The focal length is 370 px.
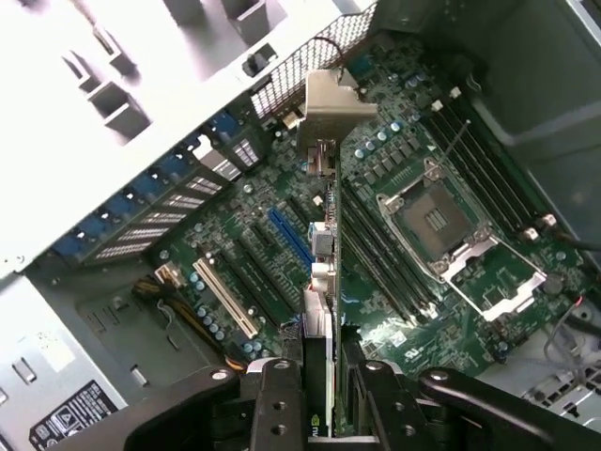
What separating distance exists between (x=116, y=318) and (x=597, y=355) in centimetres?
43.7

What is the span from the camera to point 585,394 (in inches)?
10.68

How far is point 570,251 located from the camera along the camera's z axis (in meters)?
0.344

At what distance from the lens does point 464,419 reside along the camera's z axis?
9.4 centimetres

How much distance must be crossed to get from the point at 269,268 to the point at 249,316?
0.047 metres

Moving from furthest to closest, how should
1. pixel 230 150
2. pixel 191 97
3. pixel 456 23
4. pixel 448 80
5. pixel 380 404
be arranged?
pixel 448 80
pixel 456 23
pixel 230 150
pixel 191 97
pixel 380 404

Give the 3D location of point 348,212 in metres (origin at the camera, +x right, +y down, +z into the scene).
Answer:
(0.045, -0.016, 0.342)

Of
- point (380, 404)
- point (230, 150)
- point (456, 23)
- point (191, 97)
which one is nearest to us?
point (380, 404)

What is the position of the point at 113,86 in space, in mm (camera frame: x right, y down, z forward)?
(-165, -127, 325)

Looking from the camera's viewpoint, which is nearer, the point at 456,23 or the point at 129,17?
the point at 456,23

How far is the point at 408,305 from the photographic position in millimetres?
339

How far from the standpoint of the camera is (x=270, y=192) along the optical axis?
0.345 m

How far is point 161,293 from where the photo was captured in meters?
0.282

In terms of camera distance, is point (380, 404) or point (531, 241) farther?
point (531, 241)

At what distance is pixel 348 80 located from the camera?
31.3 cm

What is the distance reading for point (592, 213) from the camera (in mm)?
300

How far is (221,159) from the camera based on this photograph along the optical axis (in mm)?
258

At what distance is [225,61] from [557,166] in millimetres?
311

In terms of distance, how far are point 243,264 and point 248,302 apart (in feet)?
0.116

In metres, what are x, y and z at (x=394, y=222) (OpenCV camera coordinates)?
(0.088, -0.007, 0.343)

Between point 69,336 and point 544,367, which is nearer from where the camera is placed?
point 69,336

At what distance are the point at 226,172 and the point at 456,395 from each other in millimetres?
247

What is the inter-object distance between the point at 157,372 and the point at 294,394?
0.635 ft
